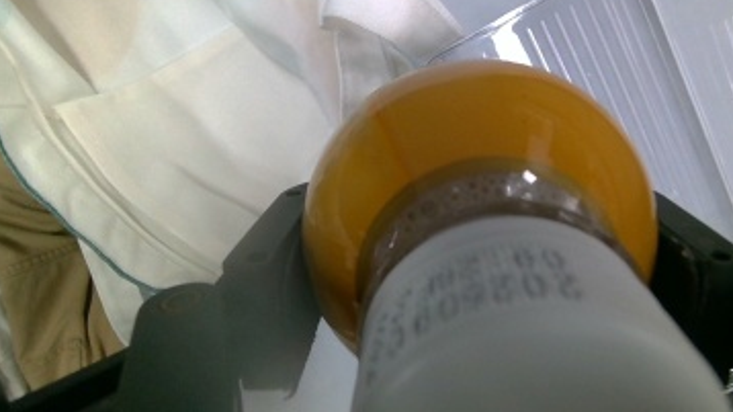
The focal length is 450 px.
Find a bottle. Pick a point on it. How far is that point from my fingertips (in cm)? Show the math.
Where the fingertips would meet: pixel (460, 208), depth: about 11.2 cm
Bottle: pixel (482, 230), depth: about 6.0 cm
Forward = object depth - fingertip depth = 6.0 - 11.2 = -5.2 cm
Right of the fingertips: about -0.1 cm
Down from the fingertips: about 0.0 cm
Distance = sqrt(forward^2 + right^2 + down^2) = sqrt((-5.2)^2 + (-0.1)^2 + 0.0^2) = 5.2 cm
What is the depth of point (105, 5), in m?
0.293
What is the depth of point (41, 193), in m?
0.236
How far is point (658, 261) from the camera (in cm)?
8.5
